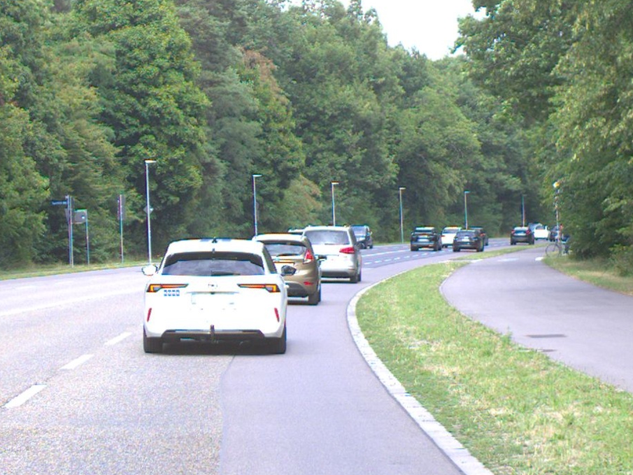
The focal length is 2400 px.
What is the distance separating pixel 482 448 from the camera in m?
16.9

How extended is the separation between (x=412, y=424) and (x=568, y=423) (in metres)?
1.41

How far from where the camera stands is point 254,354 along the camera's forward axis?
29.1m

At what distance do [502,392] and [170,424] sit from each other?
162 inches

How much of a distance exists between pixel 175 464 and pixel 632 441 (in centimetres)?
319

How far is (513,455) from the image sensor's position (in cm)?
1614

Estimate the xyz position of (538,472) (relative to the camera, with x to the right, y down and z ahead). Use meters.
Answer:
(1.39, 1.46, 15.03)

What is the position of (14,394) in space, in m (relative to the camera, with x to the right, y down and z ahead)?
(-2.76, 1.43, 21.78)

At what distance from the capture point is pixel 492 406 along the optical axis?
20421 mm

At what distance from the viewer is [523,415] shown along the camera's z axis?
63.5 ft

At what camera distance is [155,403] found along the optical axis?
2073 cm

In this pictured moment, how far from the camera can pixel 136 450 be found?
16.3 metres

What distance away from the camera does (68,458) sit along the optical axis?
51.6ft

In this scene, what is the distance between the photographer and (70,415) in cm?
1916

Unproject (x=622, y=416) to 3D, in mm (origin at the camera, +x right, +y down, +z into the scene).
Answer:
(2402, 1397, 18905)
